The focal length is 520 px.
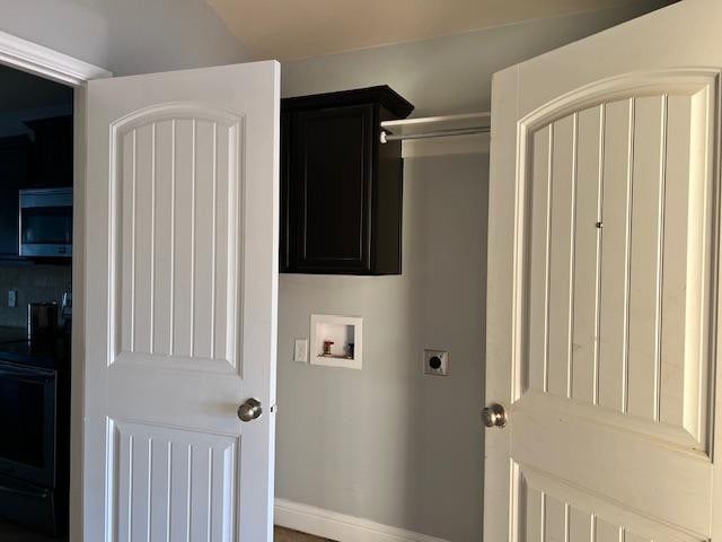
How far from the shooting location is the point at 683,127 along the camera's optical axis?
46.6 inches

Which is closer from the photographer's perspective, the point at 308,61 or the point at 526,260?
the point at 526,260

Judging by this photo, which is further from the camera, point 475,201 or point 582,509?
point 475,201

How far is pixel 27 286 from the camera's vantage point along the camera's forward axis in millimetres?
3654

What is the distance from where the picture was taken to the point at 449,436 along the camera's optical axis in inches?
91.1

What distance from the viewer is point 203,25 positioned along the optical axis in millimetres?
2365

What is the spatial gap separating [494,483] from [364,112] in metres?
1.49

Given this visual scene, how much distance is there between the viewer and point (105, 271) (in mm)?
1858

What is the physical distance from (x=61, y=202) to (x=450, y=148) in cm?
226

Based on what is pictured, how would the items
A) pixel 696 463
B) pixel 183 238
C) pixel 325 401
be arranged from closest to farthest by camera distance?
1. pixel 696 463
2. pixel 183 238
3. pixel 325 401

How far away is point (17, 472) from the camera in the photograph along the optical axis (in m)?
2.72

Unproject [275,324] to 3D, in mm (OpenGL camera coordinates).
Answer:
(-277, -174, -1689)

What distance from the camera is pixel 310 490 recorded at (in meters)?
2.64

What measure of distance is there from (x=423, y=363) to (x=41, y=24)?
1942 mm

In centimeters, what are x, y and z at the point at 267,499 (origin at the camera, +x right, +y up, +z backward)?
(-30, -74, -168)

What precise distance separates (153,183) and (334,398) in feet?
4.41

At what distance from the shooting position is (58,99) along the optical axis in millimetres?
3385

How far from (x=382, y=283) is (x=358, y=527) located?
1188mm

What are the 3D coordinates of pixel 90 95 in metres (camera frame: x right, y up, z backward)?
(-0.98, 0.64, -1.88)

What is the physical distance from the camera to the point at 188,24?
2291 mm

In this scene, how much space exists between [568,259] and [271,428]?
104 cm

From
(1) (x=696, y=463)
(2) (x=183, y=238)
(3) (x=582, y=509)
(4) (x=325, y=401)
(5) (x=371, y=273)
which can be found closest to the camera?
(1) (x=696, y=463)

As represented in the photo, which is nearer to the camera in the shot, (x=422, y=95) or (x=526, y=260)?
(x=526, y=260)
